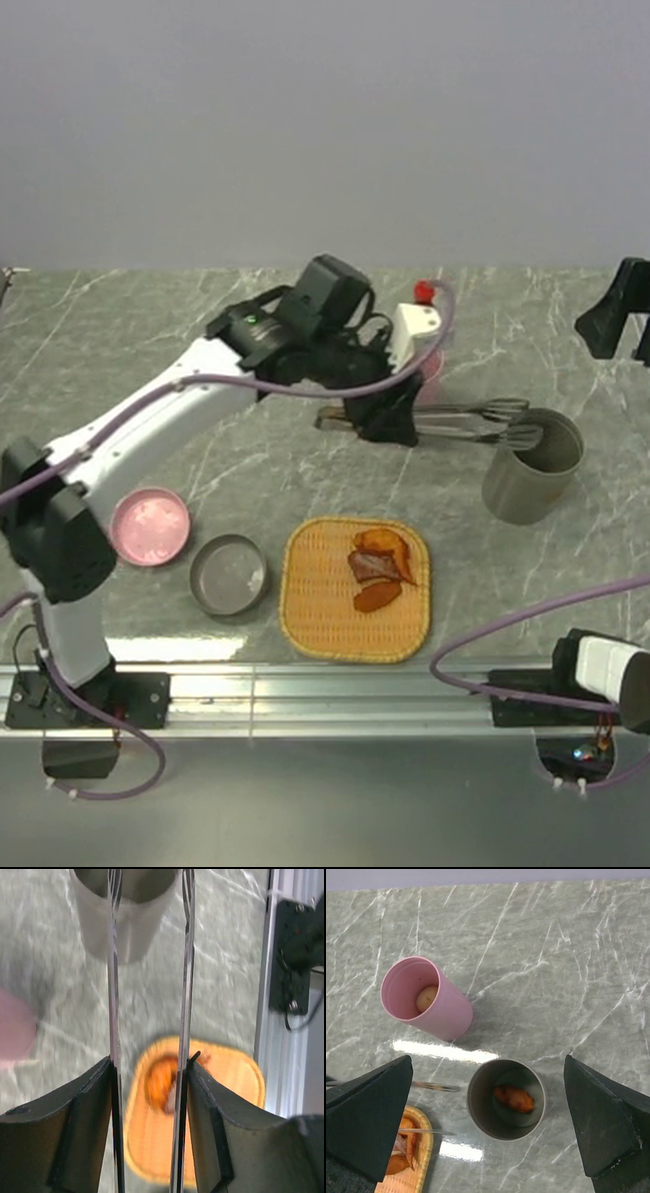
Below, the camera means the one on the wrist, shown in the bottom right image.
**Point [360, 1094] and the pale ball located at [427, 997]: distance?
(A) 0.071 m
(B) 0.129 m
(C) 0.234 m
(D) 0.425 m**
D

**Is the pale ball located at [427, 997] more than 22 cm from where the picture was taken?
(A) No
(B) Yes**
B

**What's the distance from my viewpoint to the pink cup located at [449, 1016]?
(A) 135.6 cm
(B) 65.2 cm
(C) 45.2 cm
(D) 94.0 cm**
C

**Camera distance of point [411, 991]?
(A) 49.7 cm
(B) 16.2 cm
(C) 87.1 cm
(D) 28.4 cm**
A

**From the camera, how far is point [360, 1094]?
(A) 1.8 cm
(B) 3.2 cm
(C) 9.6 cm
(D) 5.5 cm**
C

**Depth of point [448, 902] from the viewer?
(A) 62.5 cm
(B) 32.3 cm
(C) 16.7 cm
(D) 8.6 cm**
A

